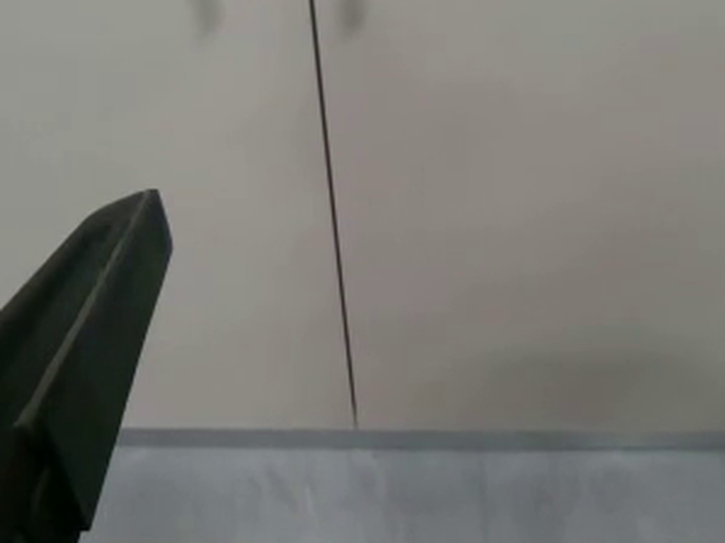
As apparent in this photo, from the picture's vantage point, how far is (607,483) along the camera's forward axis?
81.8 cm

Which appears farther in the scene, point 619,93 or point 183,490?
point 183,490

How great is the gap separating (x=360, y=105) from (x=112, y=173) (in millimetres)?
175

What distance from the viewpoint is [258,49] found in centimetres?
46.6

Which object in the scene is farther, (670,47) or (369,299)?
(369,299)

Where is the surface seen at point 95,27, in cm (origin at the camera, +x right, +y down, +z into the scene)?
(-15.3, -14.1, 46.0)

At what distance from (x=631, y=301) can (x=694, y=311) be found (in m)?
0.054

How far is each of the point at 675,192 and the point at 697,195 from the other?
0.016 meters

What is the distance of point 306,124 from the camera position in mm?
503

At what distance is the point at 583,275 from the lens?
59.1 cm

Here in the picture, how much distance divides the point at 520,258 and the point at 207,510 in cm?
44.5

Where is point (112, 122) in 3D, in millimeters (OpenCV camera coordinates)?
(-157, -95, 507)

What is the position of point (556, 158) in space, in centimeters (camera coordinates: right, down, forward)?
(12.8, -7.4, 51.4)

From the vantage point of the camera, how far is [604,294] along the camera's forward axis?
60.3 centimetres

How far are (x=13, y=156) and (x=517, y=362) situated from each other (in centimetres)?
41.5

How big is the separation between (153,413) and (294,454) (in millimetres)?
182

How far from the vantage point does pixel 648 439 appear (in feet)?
2.740

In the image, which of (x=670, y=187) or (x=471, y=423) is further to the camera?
(x=471, y=423)

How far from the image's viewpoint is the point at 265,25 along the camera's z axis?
1.493ft

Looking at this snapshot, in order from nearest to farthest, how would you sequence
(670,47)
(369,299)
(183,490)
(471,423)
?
(670,47) → (369,299) → (471,423) → (183,490)

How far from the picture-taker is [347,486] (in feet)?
2.736

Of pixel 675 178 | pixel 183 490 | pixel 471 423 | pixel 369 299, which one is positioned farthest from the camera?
pixel 183 490

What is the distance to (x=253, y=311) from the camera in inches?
24.97
